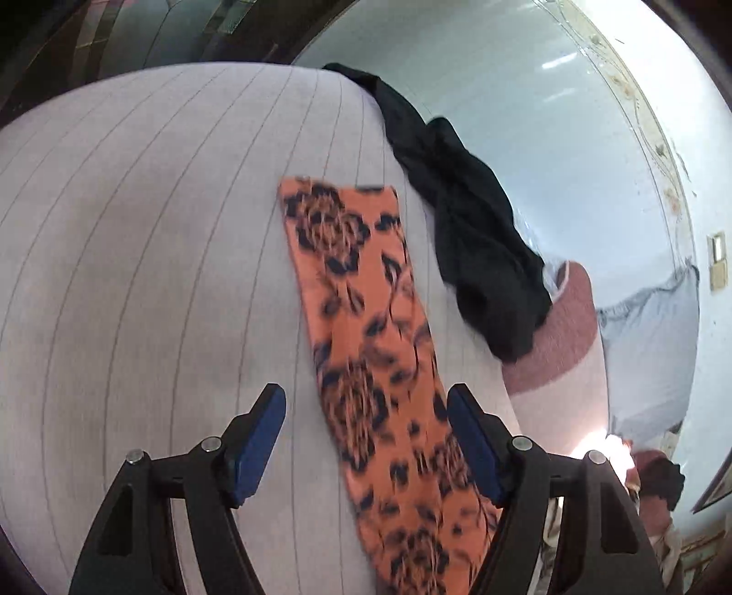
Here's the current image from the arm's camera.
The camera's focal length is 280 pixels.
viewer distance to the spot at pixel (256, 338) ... 16.1 cm
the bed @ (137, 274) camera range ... 11.4 cm
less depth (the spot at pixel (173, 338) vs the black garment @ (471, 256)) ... the spot at pixel (173, 338)
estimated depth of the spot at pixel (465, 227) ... 35.1 cm
